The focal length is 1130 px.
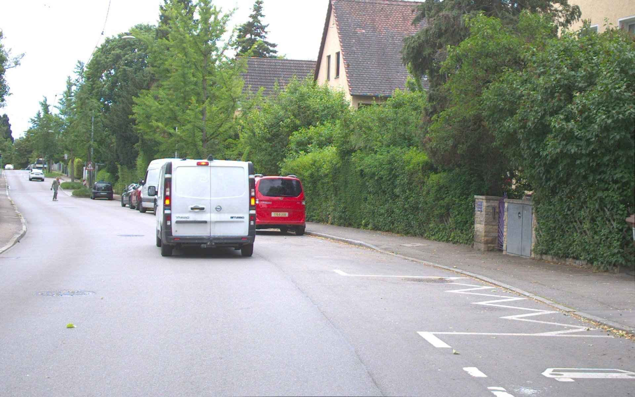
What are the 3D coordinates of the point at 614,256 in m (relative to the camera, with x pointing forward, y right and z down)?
(19.49, 5.15, 1.07)

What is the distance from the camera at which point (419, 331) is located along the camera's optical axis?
12.2 meters

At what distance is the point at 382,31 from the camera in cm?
5947

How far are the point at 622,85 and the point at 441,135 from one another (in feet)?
26.5

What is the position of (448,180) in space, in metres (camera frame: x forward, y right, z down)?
(27.28, 3.20, -0.34)

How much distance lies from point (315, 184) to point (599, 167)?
21.7m

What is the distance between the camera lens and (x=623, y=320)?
13.3m

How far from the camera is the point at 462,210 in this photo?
87.4 feet

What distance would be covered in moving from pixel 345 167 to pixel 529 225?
14107 mm

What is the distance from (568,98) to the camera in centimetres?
1978

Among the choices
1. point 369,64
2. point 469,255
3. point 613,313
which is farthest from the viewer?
point 369,64

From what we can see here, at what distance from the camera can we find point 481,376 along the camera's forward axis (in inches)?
370

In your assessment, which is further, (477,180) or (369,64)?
(369,64)

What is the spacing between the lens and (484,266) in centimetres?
2146

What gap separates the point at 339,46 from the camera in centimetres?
6184

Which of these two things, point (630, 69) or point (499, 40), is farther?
point (499, 40)

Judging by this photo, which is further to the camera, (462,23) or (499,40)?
(462,23)

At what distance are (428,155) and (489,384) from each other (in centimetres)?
2032

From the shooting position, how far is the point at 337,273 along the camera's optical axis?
19.7m

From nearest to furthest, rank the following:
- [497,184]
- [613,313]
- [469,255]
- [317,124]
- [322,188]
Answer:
[613,313] → [469,255] → [497,184] → [322,188] → [317,124]

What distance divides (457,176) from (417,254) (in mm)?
2775

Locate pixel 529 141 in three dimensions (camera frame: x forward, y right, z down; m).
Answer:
(21.81, 4.13, -1.01)

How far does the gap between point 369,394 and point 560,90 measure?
41.4ft
